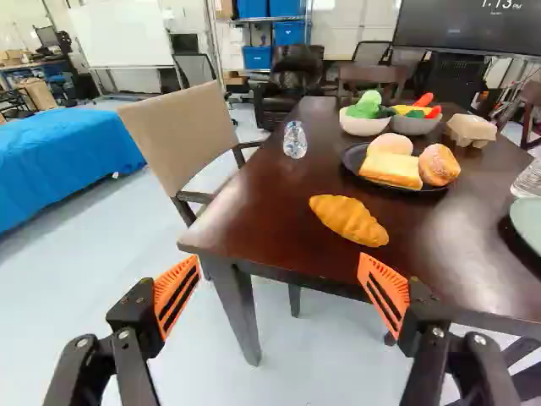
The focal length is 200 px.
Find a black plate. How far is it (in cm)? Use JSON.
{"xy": [352, 159], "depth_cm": 52.3}
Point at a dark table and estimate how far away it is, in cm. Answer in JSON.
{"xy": [262, 224], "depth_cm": 34.6}
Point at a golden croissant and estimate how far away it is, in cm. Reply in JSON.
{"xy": [349, 220], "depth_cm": 30.3}
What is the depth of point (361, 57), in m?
2.667
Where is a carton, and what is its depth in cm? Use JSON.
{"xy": [471, 129], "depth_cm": 56.5}
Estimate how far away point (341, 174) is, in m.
0.475
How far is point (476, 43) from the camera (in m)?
2.214
